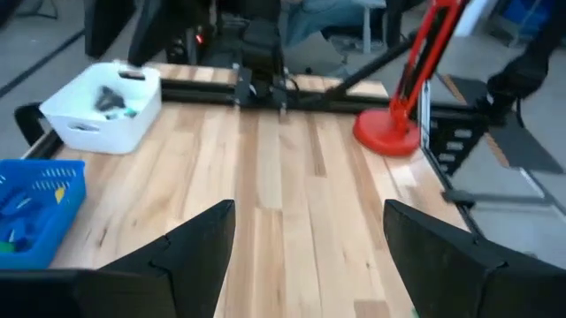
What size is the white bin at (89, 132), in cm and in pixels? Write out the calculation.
True size ≈ 22.3 cm
Edges: (65, 144), (158, 72)
Size in the image = √((158 − 65)² + (144 − 72)²) = 118 px
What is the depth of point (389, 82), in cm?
271.2
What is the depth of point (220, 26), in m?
2.672
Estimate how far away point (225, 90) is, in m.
0.695
